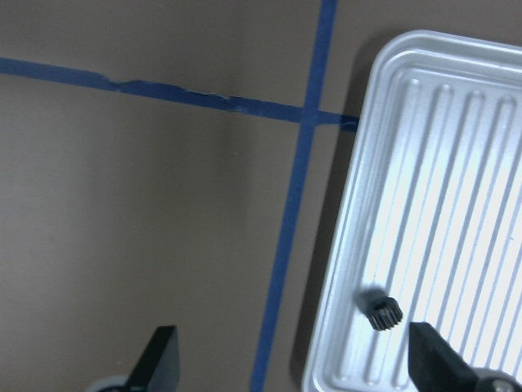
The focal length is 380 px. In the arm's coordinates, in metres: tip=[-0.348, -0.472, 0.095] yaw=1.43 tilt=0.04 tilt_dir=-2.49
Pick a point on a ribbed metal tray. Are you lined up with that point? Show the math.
Ribbed metal tray: at (428, 232)
Where the gripper would land: (284, 269)
Error right in the picture ~ 0.095 m
Error up in the picture ~ 0.024 m
Picture right, in the arm's axes = (cos(yaw), sin(yaw)) = (cos(1.43), sin(1.43)) = (0.140, 0.990)
Picture up, in the arm's axes = (-sin(yaw), cos(yaw)) = (-0.990, 0.140)
Move = error right * picture right + error up * picture up = 0.095 * (0.140, 0.990) + 0.024 * (-0.990, 0.140) = (-0.010, 0.097) m
Target = tip + move = (-0.348, -0.472) + (-0.010, 0.097) = (-0.358, -0.375) m
Distance to move = sqrt((-0.010)**2 + 0.097**2) = 0.098 m
Lined up (within 0.02 m)? 0.098 >= 0.02, so no
